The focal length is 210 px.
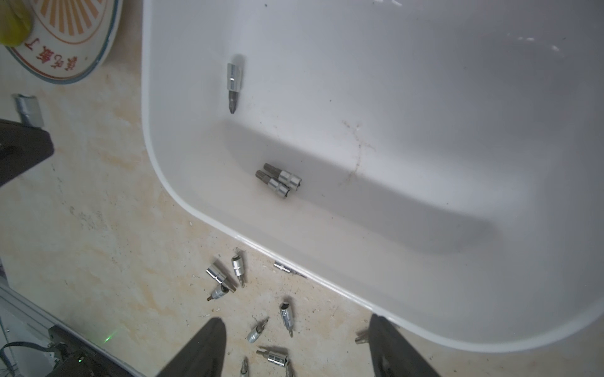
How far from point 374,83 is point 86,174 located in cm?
36.2

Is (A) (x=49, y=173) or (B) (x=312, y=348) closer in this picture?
(B) (x=312, y=348)

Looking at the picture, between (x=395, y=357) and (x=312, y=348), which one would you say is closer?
(x=395, y=357)

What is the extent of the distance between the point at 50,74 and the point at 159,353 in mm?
370

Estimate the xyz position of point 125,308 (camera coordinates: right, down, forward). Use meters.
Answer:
(-0.277, 0.163, 0.339)

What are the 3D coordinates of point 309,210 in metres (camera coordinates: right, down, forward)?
(0.010, 0.010, 0.187)

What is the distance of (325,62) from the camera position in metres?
0.153

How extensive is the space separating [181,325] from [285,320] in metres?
0.176

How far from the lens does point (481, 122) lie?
13.4cm

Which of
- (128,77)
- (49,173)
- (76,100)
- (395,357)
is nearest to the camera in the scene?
(395,357)

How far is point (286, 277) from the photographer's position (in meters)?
0.219

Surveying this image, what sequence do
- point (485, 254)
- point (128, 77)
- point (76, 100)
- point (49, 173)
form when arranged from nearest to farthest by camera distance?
point (485, 254) → point (128, 77) → point (76, 100) → point (49, 173)

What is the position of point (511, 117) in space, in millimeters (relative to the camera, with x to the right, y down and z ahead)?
(130, -46, 129)

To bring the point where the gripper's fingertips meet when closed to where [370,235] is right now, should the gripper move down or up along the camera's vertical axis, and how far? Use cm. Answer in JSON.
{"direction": "up", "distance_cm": 2.2}

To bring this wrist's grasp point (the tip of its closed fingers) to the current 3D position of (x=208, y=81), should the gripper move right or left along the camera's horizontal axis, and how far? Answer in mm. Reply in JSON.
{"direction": "left", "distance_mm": 70}

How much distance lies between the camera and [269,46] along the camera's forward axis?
0.533 feet

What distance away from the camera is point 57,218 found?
1.093 ft

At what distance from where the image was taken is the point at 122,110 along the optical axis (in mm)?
230

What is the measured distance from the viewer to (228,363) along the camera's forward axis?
0.945 feet

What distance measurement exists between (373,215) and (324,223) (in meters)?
0.041

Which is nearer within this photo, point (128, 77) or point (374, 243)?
point (374, 243)

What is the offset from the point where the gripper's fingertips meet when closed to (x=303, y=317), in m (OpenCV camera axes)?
(0.005, 0.066, 0.129)

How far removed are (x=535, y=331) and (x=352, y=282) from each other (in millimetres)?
87

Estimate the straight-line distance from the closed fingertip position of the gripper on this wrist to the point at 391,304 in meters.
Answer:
0.065

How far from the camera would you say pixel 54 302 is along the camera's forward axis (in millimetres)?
415

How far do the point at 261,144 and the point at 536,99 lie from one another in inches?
7.17

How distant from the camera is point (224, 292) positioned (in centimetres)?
24.4
